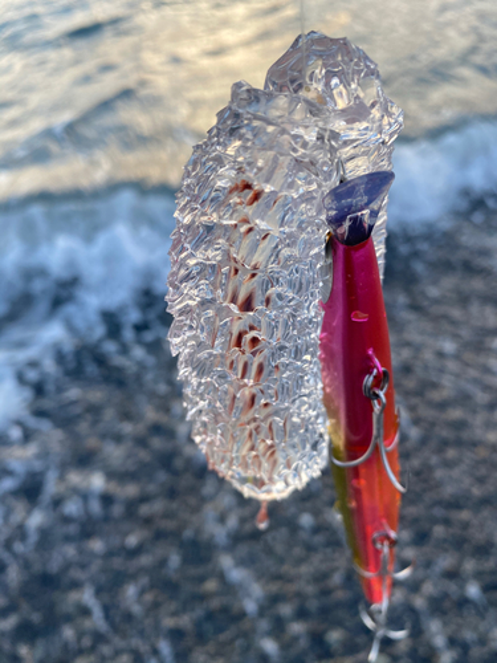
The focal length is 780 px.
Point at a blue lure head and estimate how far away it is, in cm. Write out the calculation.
Pixel: (357, 206)
Opposite edges: (335, 236), (382, 171)
Apparent span = sqrt((382 - 335)^2 + (236 - 171)^2) = 80 px
True span: about 1.7 cm
Depth = focal length * true span / apparent span = 780 * 1.7 / 80 = 16.6 cm
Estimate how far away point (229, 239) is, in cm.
16.4
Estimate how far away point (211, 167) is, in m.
0.160
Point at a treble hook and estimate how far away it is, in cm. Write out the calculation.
Pixel: (377, 427)
Opposite edges: (375, 367), (400, 492)
Apparent span = sqrt((400 - 375)^2 + (492 - 367)^2) = 127 px
True span: about 3.1 cm
Depth = focal length * true span / apparent span = 780 * 3.1 / 127 = 19.0 cm
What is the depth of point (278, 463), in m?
0.200
